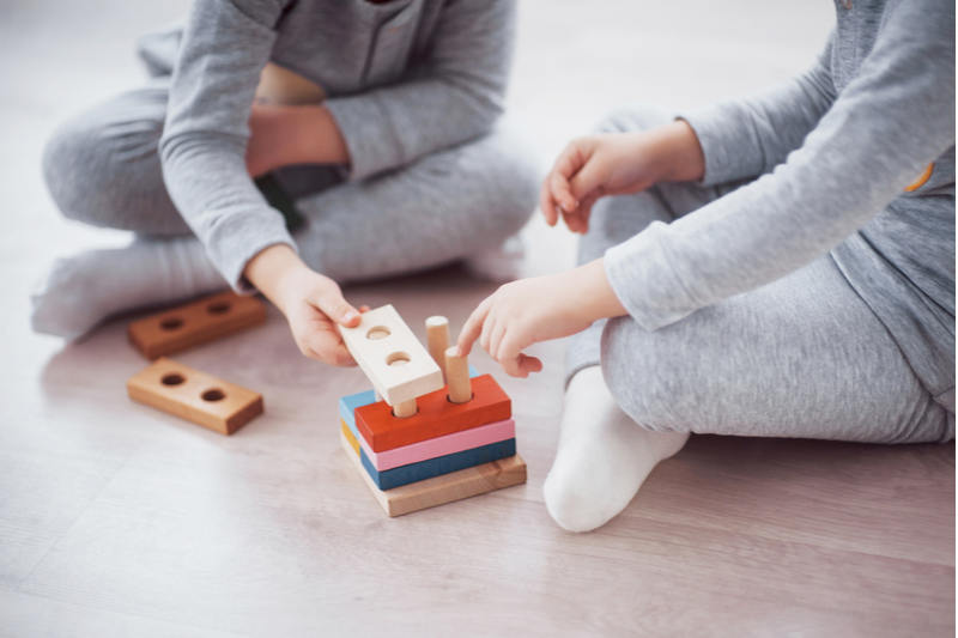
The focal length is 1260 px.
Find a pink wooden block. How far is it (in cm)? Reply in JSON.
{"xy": [440, 445], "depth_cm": 91.1}
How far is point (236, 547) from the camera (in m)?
0.90
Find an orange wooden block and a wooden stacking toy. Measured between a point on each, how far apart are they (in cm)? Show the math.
Orange wooden block: at (434, 415), depth: about 90.2 cm
Wooden stacking toy: at (425, 418), depth: about 90.0 cm
Gap across the image: about 0.6 cm
Depth gap = 90.2 - 90.0 = 0.2 cm
Total distance = sqrt(gap across the image^2 + depth gap^2) = sqrt(0.6^2 + 0.2^2) = 0.6 cm
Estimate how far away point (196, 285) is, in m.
1.20
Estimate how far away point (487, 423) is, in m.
0.92
